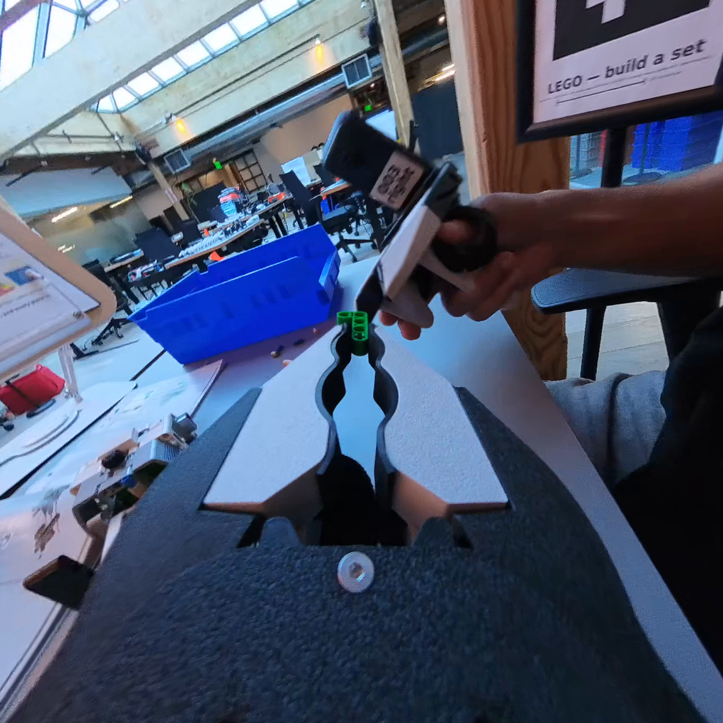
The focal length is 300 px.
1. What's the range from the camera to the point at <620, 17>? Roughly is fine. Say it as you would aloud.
thirty-five centimetres
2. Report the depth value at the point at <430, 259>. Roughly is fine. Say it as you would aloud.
eighteen centimetres
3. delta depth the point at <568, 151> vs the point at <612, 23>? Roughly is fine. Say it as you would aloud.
twenty-six centimetres
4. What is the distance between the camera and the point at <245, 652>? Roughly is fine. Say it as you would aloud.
four centimetres
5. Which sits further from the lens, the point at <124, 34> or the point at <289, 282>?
the point at <124, 34>
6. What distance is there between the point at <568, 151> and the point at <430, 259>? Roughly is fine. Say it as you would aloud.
sixty-nine centimetres
